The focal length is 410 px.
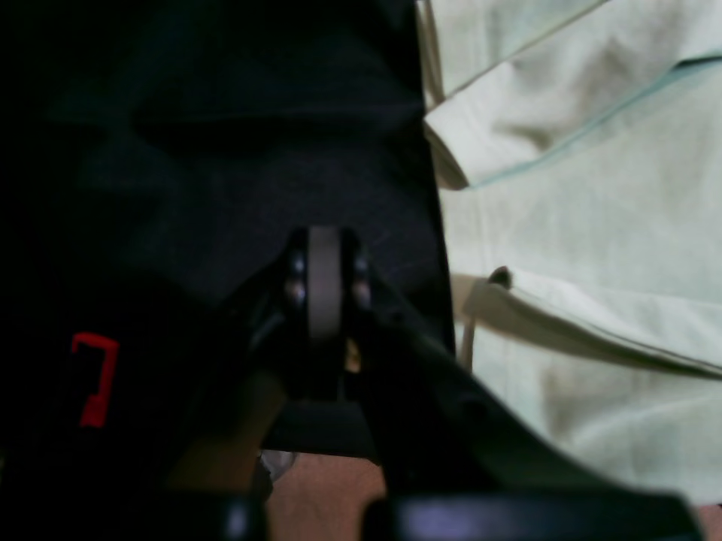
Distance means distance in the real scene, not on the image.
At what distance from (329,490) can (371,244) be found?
908 millimetres

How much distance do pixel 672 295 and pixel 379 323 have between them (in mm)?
155

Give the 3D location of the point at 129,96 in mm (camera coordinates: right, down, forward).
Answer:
(-127, -96, 213)

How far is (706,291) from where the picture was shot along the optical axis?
0.582ft

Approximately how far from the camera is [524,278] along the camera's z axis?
0.163m

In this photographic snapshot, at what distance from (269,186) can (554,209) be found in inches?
5.31

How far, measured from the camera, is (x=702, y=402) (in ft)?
0.590

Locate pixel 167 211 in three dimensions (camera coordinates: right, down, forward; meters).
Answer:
(-0.108, -0.033, 0.219)

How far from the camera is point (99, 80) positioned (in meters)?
0.212

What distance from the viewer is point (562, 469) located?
57 millimetres

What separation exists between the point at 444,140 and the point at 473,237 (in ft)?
0.148

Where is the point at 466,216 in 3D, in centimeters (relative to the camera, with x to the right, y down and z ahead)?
(4.8, -2.5, 19.3)

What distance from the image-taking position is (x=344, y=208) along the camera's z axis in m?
0.205

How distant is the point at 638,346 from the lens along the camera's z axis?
0.539 ft

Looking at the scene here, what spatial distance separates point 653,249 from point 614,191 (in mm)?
28

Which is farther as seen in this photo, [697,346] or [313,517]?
[313,517]

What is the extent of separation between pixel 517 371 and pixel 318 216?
0.388ft

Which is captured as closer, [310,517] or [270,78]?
[270,78]

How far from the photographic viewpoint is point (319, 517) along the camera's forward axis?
94.9cm

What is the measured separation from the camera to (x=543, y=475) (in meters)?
0.056
